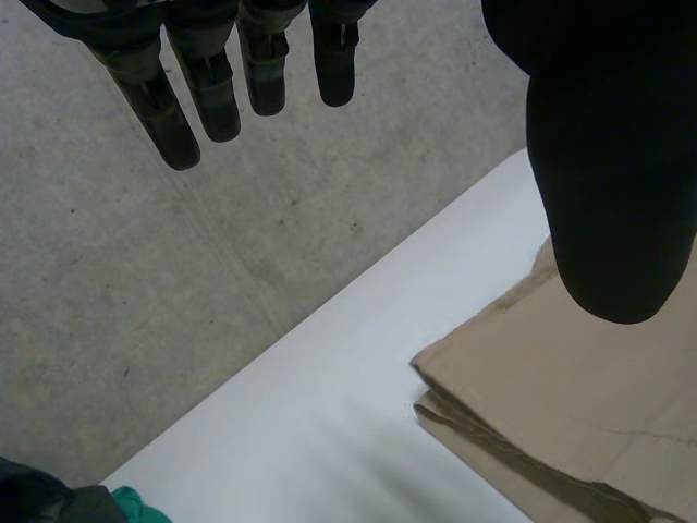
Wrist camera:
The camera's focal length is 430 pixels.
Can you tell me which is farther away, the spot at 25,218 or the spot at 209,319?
the spot at 209,319
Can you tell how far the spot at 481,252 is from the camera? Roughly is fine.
about 21 inches
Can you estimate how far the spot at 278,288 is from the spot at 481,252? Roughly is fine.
about 13 inches
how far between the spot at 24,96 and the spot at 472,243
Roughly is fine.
about 24 inches
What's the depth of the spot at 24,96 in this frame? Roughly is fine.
about 21 inches
